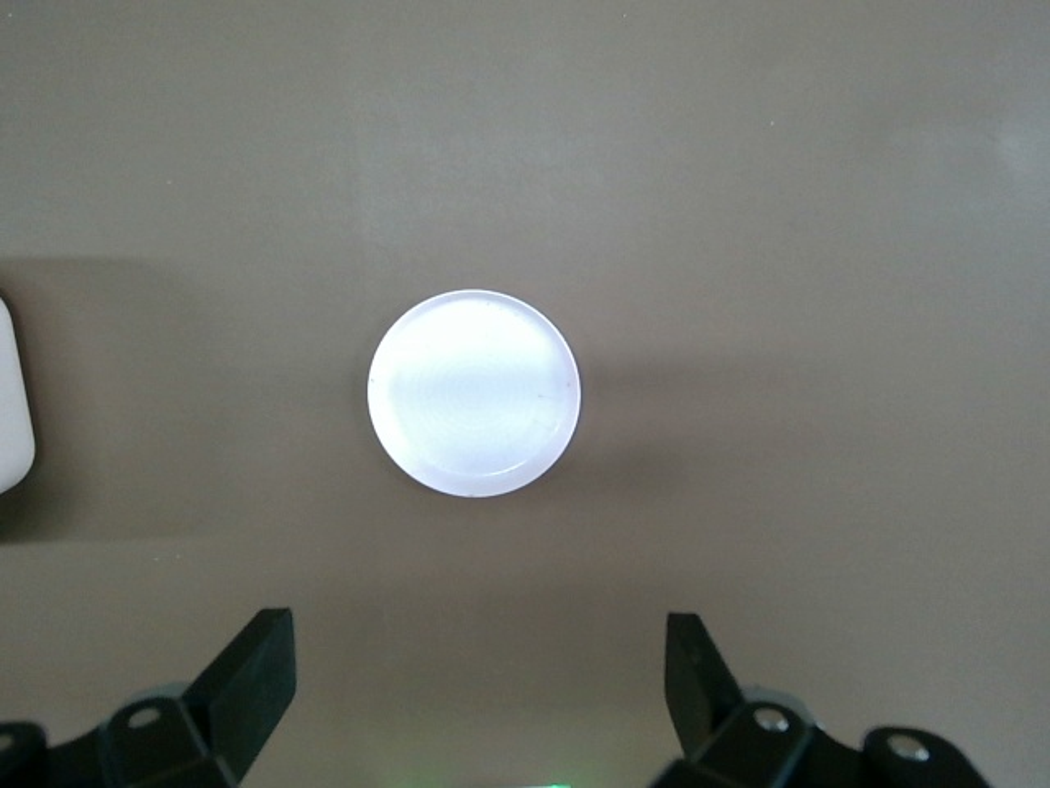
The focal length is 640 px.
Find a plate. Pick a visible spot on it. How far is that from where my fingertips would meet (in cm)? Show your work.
Where the fingertips would meet: pixel (487, 628), depth ≈ 16.4 cm
Plate: pixel (471, 376), depth ≈ 56.7 cm
Ahead = object depth − fingertip depth = 56.7 − 16.4 = 40.3 cm
Right of the fingertips ≈ -4.1 cm
Down from the fingertips ≈ -7.8 cm
Total distance = √(ahead² + right² + down²) = √(40.3² + (-4.1)² + (-7.8)²) = 41.3 cm
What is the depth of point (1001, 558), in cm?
61.8
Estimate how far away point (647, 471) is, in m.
0.591
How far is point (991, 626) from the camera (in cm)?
63.3
